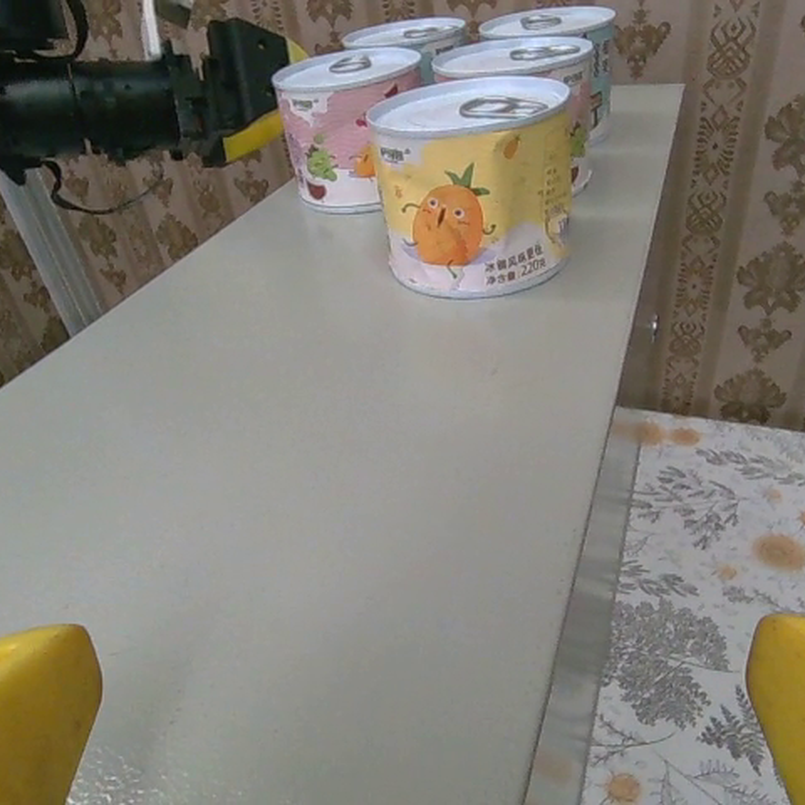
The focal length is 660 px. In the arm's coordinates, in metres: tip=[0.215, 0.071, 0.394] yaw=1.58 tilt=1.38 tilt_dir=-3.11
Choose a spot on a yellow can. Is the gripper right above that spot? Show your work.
Yellow can: at (472, 160)
Spot straight below the gripper: (446, 765)
Gap right in the image ≈ 0.021 m
Gap up in the image ≈ 0.168 m
Image right, in the arm's axes = (cos(yaw), sin(yaw)) = (cos(1.58), sin(1.58)) = (-0.009, 1.000)
Image up, in the arm's axes = (-sin(yaw), cos(yaw)) = (-1.000, -0.009)
Move = gap right * image right + gap up * image up = 0.021 * (-0.009, 1.000) + 0.168 * (-1.000, -0.009) = (-0.168, 0.019) m
Goal = tip + move = (0.215, 0.071) + (-0.168, 0.019) = (0.047, 0.090) m
Length of the move = sqrt((-0.168)^2 + 0.019^2) = 0.169 m
Lined up (within 0.02 m)? 0.169 >= 0.02, so no
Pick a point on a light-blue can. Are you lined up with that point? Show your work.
Light-blue can: at (591, 24)
Spot straight below the gripper: (446, 765)
Gap right in the image ≈ 0.096 m
Gap up in the image ≈ 0.332 m
Image right, in the arm's axes = (cos(yaw), sin(yaw)) = (cos(1.58), sin(1.58)) = (-0.009, 1.000)
Image up, in the arm's axes = (-sin(yaw), cos(yaw)) = (-1.000, -0.009)
Move = gap right * image right + gap up * image up = 0.096 * (-0.009, 1.000) + 0.332 * (-1.000, -0.009) = (-0.333, 0.093) m
Goal = tip + move = (0.215, 0.071) + (-0.333, 0.093) = (-0.118, 0.164) m
Length of the move = sqrt((-0.333)^2 + 0.093^2) = 0.346 m
Lined up (within 0.02 m)? 0.346 >= 0.02, so no
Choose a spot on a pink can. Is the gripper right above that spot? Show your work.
Pink can: at (327, 93)
Spot straight below the gripper: (446, 765)
Gap right in the image ≈ -0.037 m
Gap up in the image ≈ 0.269 m
Image right, in the arm's axes = (cos(yaw), sin(yaw)) = (cos(1.58), sin(1.58)) = (-0.009, 1.000)
Image up, in the arm's axes = (-sin(yaw), cos(yaw)) = (-1.000, -0.009)
Move = gap right * image right + gap up * image up = -0.037 * (-0.009, 1.000) + 0.269 * (-1.000, -0.009) = (-0.269, -0.039) m
Goal = tip + move = (0.215, 0.071) + (-0.269, -0.039) = (-0.054, 0.032) m
Length of the move = sqrt((-0.269)^2 + (-0.039)^2) = 0.272 m
Lined up (within 0.02 m)? 0.272 >= 0.02, so no
